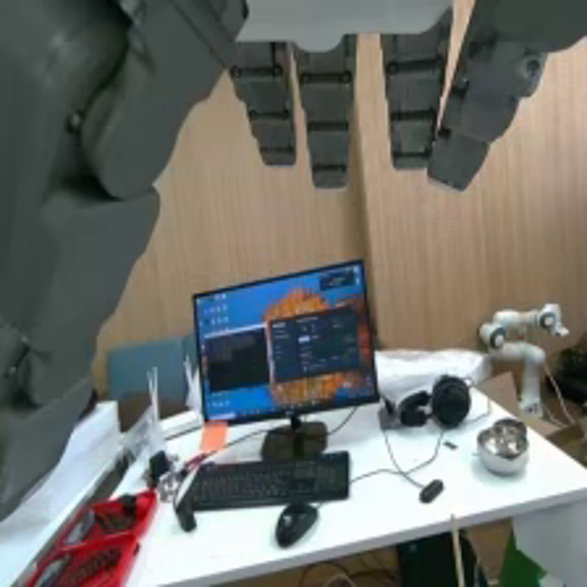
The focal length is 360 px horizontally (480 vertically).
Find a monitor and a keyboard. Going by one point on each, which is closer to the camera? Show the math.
Monitor: pixel (292, 347), depth ≈ 110.5 cm
Keyboard: pixel (323, 478), depth ≈ 91.7 cm
Compare the depths: 91.7 < 110.5
Closer to the camera: keyboard
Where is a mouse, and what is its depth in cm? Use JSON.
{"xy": [294, 520], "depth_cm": 77.0}
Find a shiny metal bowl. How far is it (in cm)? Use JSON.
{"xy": [501, 446], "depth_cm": 83.5}
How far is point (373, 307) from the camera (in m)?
2.611
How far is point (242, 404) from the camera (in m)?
1.118
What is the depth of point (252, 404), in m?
1.113
